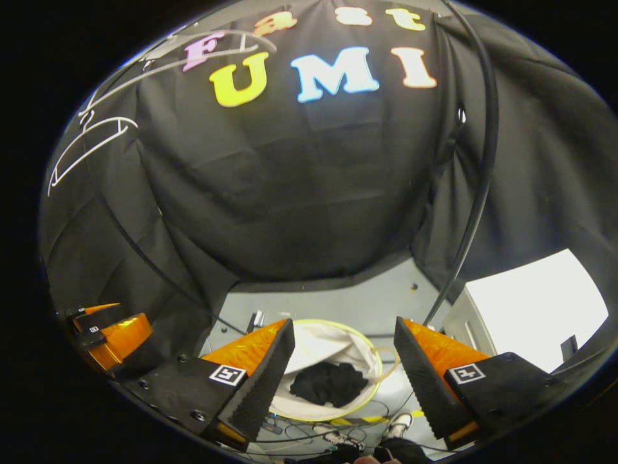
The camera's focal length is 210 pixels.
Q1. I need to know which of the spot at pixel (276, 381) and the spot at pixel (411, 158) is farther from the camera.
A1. spot at pixel (411, 158)

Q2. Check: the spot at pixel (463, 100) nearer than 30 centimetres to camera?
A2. no

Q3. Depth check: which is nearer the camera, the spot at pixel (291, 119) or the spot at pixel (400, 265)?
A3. spot at pixel (291, 119)

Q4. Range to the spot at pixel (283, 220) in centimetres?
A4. 98.3

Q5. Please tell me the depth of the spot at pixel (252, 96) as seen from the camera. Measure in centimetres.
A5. 70.6

